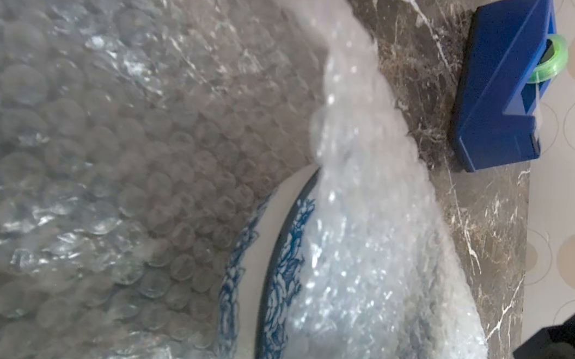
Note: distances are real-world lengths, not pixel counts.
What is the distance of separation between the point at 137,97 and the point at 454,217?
308 millimetres

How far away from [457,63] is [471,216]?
0.485ft

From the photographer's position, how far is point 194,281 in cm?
13.6

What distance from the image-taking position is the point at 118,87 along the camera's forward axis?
12.2cm

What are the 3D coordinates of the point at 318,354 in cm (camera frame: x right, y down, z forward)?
(0.9, 4.9, 10.3)

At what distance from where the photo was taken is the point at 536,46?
1.046ft

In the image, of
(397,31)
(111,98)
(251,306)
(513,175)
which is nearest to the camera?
(251,306)

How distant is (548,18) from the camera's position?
0.332 m

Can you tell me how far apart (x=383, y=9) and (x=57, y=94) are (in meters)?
0.204

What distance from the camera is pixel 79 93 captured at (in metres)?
0.113

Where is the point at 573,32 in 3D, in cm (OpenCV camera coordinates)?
(51.0, -24.1, 65.0)

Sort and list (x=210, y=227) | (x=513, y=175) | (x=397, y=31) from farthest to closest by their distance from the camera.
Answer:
(x=513, y=175) → (x=397, y=31) → (x=210, y=227)

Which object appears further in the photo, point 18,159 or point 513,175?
point 513,175

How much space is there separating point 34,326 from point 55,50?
0.071 metres

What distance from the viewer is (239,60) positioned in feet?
0.512

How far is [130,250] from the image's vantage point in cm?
12.0

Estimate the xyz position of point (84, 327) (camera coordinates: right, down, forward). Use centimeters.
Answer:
(-6.0, 4.2, 11.0)

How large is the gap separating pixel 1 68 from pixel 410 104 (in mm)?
240

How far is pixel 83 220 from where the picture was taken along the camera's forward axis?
0.366ft

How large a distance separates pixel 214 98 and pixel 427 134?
0.205 metres

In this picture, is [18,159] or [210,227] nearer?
[18,159]

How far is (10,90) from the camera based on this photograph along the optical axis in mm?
102

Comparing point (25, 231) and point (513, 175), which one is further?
point (513, 175)
